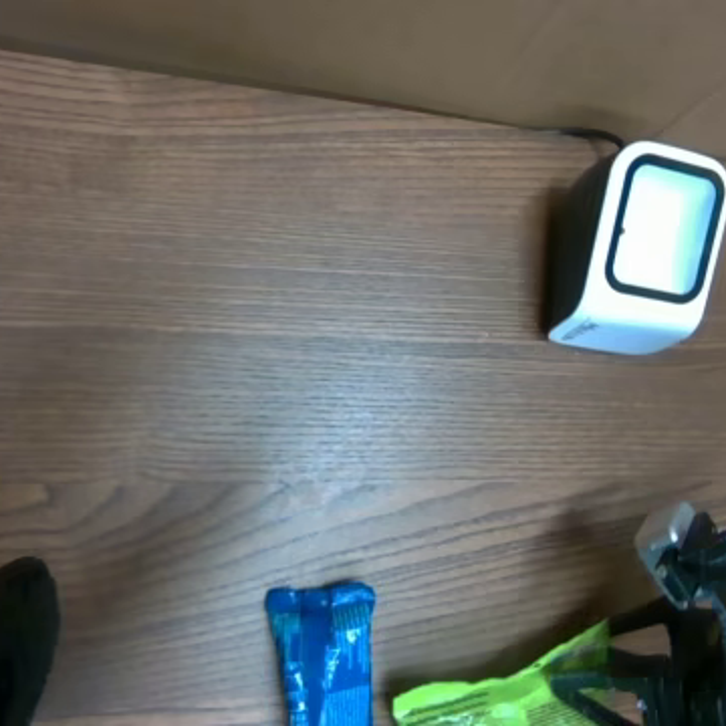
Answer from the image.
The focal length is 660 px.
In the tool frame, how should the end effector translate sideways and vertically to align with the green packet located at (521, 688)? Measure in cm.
7.5 centimetres right, 27.1 centimetres down

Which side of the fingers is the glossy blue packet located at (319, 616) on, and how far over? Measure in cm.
4.2 centimetres left

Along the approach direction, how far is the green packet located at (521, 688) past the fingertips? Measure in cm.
19.2 centimetres

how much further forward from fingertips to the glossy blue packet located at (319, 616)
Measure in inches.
7.8 inches

